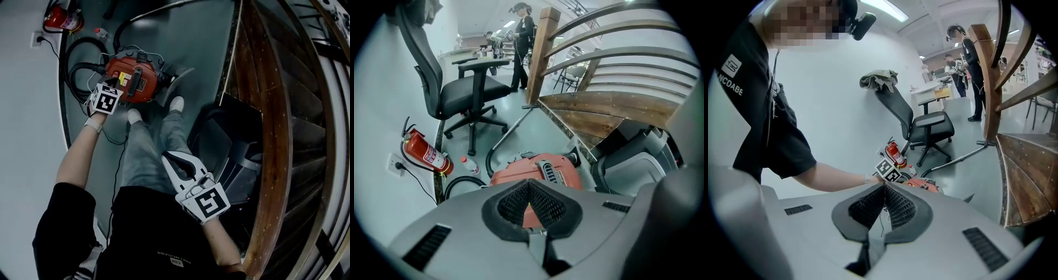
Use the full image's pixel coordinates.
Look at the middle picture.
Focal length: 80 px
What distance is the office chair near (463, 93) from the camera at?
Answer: 39.2 cm
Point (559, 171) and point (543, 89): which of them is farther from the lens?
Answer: Point (543, 89)
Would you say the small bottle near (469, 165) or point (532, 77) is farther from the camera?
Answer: Point (532, 77)
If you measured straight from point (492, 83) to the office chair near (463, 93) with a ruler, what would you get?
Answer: 21.8 cm
